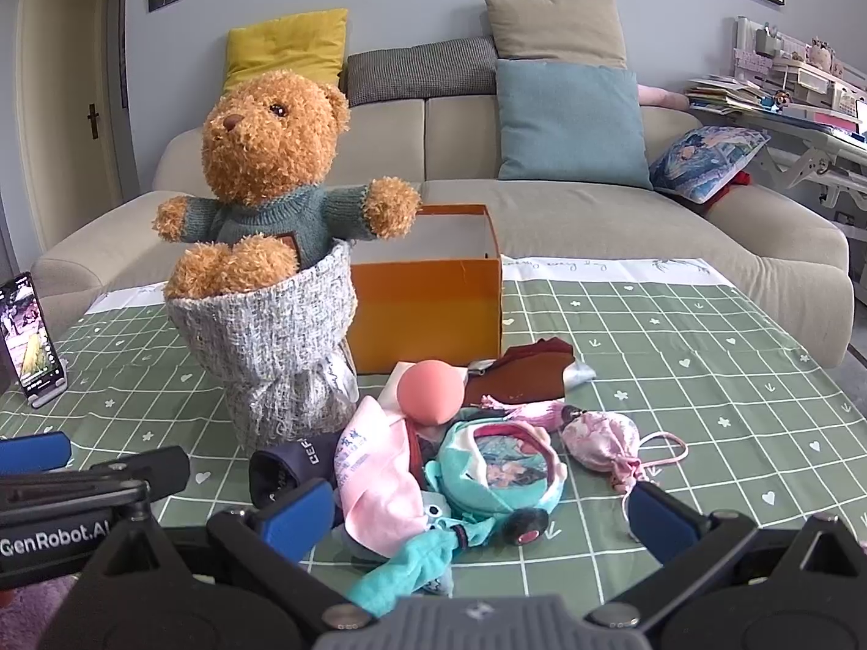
Width of the pink ball please.
Answer: 0.050 m.
What distance separates the pink cloth @ (x=382, y=503) from the camera?
Answer: 0.260 m.
Let me know the depth of the pink ball.
Answer: 0.342 m.
